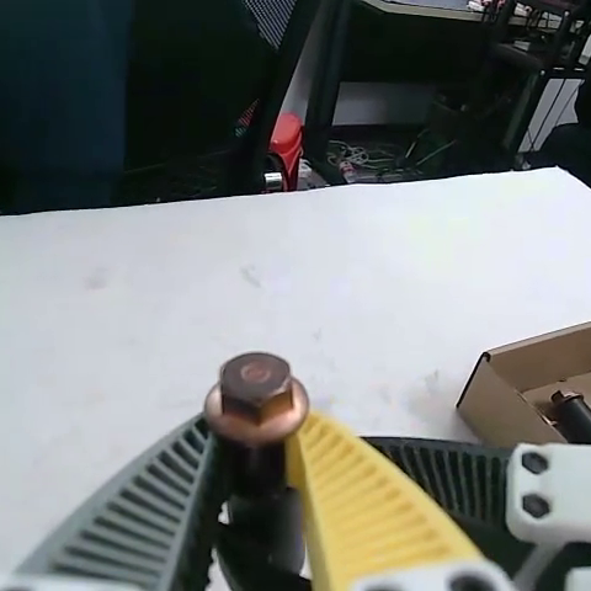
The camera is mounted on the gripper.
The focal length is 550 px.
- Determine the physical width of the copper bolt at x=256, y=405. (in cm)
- 1.8 cm
